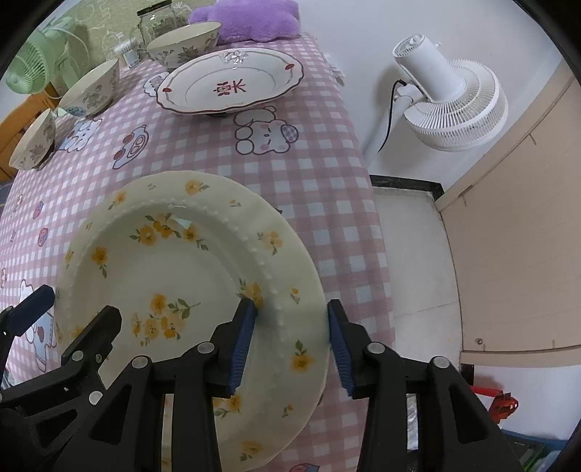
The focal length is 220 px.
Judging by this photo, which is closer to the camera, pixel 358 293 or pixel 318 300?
pixel 318 300

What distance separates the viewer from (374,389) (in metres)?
0.062

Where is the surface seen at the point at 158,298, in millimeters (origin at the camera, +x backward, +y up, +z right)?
(-130, -34, -88)

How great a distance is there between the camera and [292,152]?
193 mm

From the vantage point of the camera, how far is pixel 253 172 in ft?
0.604

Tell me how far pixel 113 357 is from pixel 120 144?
0.235 metres

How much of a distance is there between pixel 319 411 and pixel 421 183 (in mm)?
1200

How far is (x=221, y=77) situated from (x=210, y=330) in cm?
30.3

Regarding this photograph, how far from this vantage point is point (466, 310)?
0.828 metres

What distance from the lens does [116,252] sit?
0.124 meters

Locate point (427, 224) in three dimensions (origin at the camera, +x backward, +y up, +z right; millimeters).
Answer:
(-1003, 126, 728)

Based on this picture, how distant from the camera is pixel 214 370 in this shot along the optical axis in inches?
2.67

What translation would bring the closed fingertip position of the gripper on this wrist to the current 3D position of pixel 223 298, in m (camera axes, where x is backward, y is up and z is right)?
(-0.001, 0.006, -0.041)

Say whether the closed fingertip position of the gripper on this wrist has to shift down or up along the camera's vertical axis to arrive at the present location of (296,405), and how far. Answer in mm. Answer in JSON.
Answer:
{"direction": "down", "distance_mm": 41}

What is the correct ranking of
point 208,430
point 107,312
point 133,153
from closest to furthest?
point 208,430 → point 107,312 → point 133,153

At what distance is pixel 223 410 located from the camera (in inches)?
4.05

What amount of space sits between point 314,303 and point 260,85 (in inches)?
10.20

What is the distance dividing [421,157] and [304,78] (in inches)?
32.11

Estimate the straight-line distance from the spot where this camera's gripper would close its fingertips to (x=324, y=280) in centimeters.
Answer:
4.1

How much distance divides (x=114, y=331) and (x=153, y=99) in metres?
0.303

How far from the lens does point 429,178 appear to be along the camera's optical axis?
954 millimetres

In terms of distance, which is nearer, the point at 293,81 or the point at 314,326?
the point at 314,326

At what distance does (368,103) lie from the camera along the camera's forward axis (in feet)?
1.820

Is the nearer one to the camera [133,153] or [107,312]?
[107,312]

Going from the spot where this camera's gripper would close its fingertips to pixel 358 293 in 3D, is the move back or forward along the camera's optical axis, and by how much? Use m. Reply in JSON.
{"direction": "forward", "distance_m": 0.028}

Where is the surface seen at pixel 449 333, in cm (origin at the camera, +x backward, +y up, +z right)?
(-83.8, -41.5, 79.1)

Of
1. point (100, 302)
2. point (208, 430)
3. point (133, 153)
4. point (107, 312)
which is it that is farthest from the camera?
point (133, 153)
